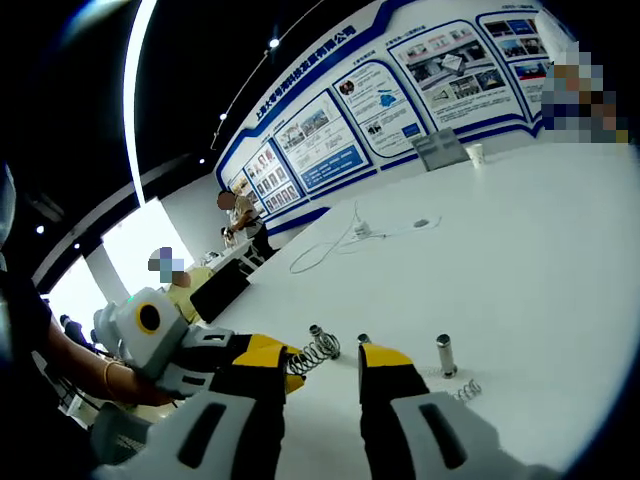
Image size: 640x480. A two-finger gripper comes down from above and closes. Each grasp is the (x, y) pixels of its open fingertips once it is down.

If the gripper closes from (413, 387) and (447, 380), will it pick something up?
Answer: No

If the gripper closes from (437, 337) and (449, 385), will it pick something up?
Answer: Yes

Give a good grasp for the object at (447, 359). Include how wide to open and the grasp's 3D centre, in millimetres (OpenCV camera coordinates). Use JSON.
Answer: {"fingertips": [[430, 358], [462, 359]], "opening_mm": 32, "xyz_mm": [107, 97, 142]}

